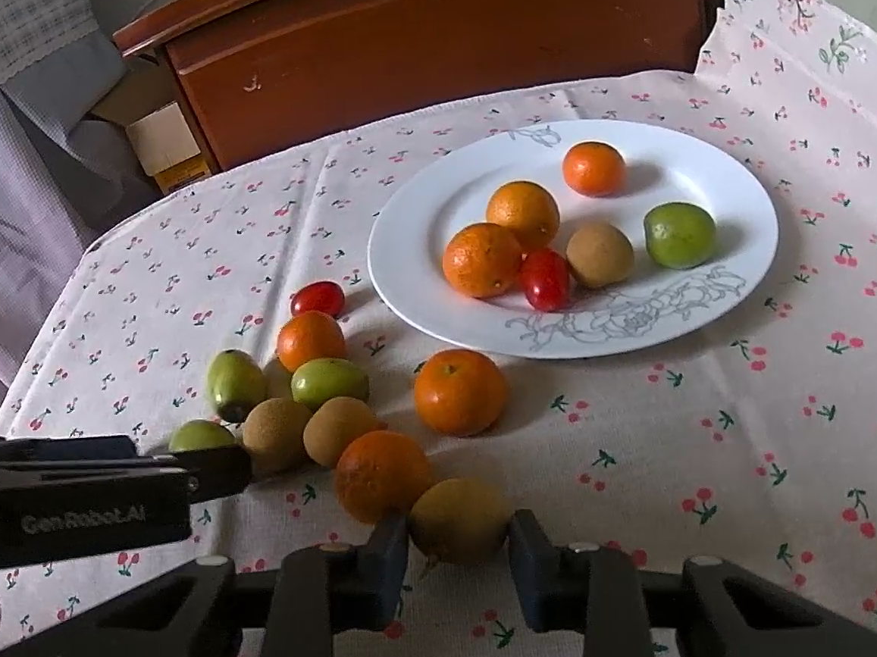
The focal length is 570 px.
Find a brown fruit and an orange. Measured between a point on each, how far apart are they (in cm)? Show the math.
Brown fruit: pixel (459, 518), depth ≈ 14.1 cm
Orange: pixel (381, 475), depth ≈ 17.6 cm
Difference across the image ≈ 2.5 cm
Depth difference = 17.6 − 14.1 = 3.5 cm
Distance = √(difference across the image² + depth difference²) = √(2.5² + 3.5²) = 4.3 cm
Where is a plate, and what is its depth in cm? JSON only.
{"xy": [729, 175], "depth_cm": 25.9}
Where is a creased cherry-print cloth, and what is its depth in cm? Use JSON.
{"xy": [843, 411], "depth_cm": 16.9}
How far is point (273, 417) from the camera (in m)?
0.206
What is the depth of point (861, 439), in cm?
16.0
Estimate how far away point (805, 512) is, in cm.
15.1
